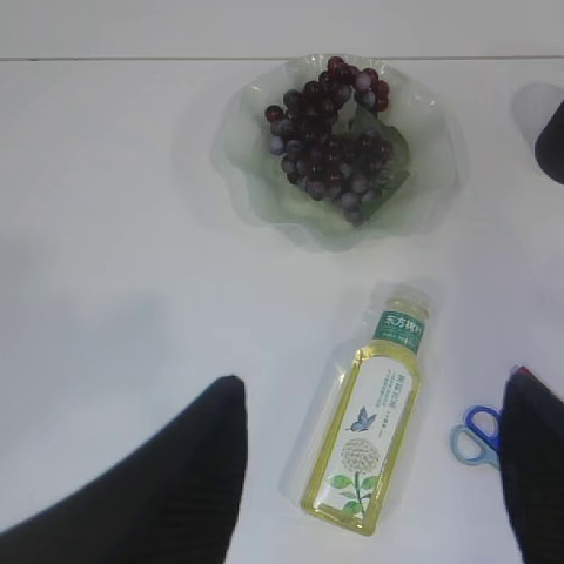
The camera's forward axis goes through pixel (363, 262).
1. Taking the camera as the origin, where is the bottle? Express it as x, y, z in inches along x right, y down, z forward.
(-0.3, 6.0, 16.9)
